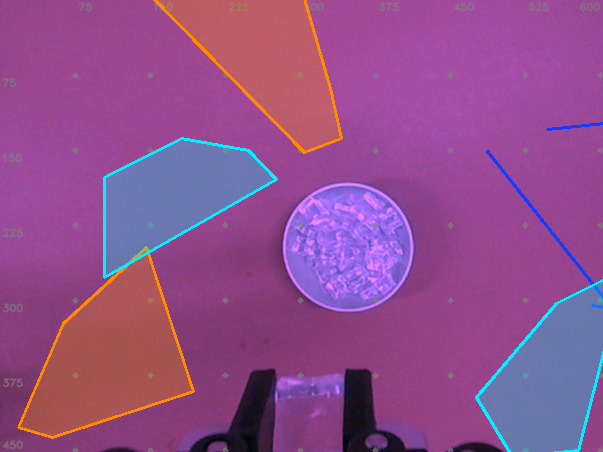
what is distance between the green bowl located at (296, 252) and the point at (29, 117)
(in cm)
34.6 centimeters
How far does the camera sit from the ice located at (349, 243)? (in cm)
58.1 centimeters
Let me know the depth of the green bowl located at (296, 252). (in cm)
58.9 centimeters
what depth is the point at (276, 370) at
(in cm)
64.7 centimeters
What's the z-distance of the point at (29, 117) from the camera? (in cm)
64.6 centimeters
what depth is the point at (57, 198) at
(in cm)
65.4 centimeters
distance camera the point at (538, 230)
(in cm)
59.0 centimeters
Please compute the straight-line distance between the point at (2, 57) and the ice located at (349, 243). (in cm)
44.8 centimeters
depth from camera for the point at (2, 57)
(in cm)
64.2 centimeters
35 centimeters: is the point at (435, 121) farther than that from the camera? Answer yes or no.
Yes
